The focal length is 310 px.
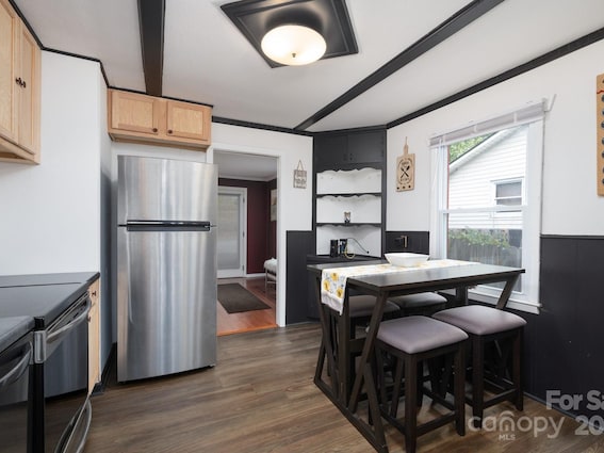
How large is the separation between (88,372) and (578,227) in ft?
9.95

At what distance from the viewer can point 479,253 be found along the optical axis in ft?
8.23

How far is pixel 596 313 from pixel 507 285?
1.57 feet

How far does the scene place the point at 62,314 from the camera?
53.3 inches

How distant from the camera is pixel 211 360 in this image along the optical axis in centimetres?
258

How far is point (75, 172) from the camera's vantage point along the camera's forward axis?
2.16 m

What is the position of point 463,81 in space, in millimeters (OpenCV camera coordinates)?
(1300, -1160, 2390)

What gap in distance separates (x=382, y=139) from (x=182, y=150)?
2164 millimetres

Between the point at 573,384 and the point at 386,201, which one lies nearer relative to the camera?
the point at 573,384

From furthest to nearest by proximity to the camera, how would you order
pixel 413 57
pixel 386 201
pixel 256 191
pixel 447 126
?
pixel 256 191, pixel 386 201, pixel 447 126, pixel 413 57

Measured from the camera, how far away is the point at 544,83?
1991 millimetres

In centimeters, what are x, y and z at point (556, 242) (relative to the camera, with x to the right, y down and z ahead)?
(167, 10, 193)

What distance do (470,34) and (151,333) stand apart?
117 inches

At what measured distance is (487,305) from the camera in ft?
7.80

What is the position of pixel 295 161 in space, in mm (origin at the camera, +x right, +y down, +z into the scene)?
(-68, -784, 3694)

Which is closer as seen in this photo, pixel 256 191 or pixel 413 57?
pixel 413 57

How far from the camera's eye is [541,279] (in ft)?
6.59

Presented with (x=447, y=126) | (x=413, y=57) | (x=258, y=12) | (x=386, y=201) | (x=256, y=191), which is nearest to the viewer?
(x=258, y=12)

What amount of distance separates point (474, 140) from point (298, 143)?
1930 mm

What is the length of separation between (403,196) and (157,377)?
280 cm

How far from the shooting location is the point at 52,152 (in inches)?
83.1

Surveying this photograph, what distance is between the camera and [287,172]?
3.64 m

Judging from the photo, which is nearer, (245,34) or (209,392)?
(245,34)
